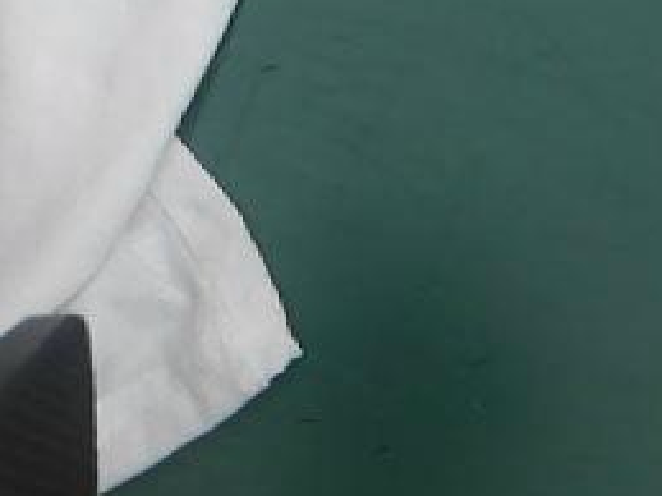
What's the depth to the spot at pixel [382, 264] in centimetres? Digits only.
31.8

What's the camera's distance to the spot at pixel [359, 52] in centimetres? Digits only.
32.0

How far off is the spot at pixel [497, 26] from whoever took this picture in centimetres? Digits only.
31.9

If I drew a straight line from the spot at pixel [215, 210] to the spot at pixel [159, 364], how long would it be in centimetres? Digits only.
3.9

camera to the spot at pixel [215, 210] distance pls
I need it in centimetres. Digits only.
31.4

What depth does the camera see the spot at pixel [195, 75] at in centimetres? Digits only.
31.4

